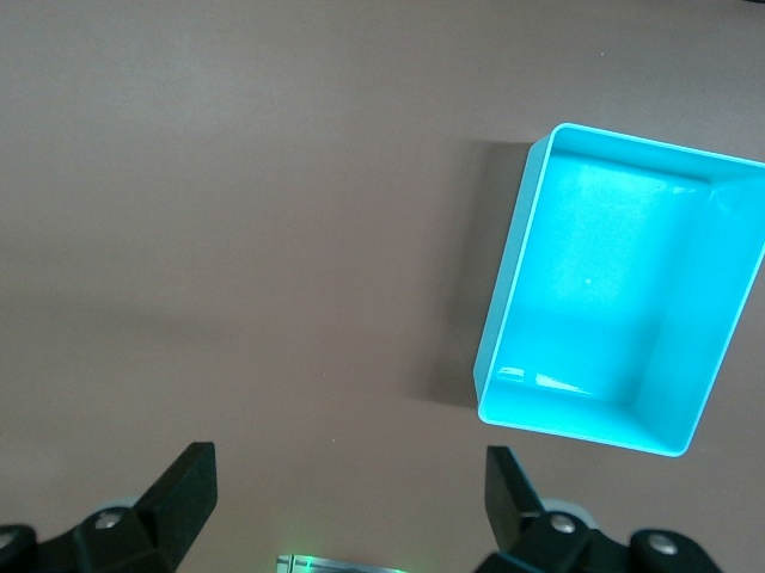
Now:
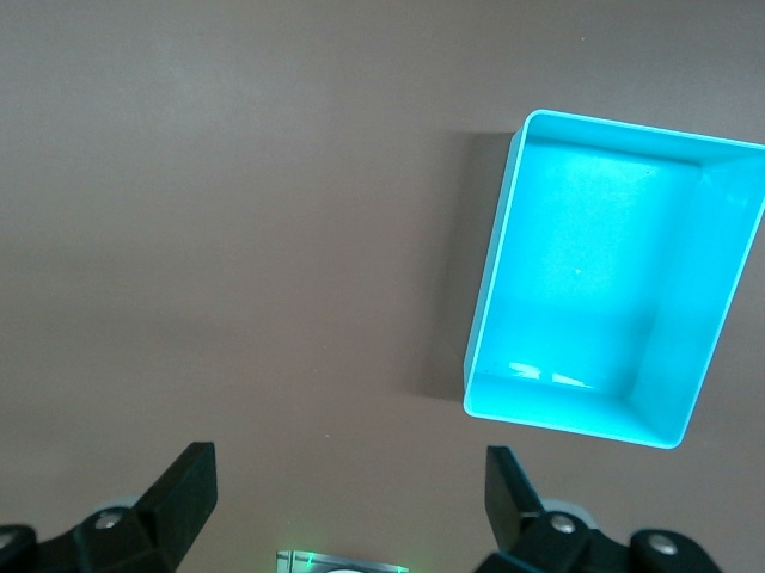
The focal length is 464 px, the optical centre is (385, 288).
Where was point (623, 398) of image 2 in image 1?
[628, 406]
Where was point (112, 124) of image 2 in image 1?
[124, 119]
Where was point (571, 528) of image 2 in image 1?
on the gripper
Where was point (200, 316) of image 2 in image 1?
[208, 317]
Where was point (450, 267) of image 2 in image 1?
[463, 274]
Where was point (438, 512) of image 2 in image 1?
[441, 517]
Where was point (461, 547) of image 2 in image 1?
[463, 551]
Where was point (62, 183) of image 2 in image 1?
[69, 177]
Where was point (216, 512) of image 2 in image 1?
[216, 514]
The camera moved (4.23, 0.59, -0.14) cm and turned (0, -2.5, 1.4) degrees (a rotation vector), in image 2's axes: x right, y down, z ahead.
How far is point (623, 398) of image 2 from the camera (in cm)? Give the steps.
In image 1: (628, 406)
Lens distortion: small
Without the rotation = (628, 406) rotated by (0, 2.5, -1.4) degrees = (657, 403)
Shift in x = 657 − 623 = 34 px
Pixels from centre = 657 − 385 = 272 px
Depth = (focal length × move right − pixels from centre × move ahead) / shift = (464 × 4.23 − 272 × (-0.14)) / 34 = (1962.72 − (-38.08)) / 34 = 2000.8 / 34 = 58.8 cm
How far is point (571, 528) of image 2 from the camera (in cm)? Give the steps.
In image 1: it moves with the camera, so can't triangulate
Depth by eye ≈ 10.1 cm
